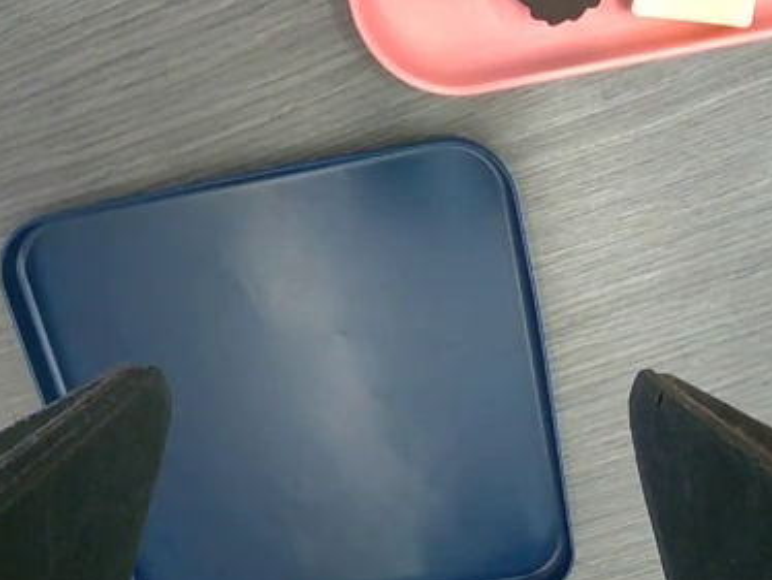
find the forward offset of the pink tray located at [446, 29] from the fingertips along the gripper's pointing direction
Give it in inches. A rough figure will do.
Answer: 6
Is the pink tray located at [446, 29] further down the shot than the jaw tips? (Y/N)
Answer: N
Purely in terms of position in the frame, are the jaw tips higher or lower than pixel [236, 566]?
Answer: higher
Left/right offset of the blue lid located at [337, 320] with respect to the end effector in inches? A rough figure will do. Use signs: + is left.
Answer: 1
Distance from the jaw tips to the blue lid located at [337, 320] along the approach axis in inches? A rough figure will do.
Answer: 4
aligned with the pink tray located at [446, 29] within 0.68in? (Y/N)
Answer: N
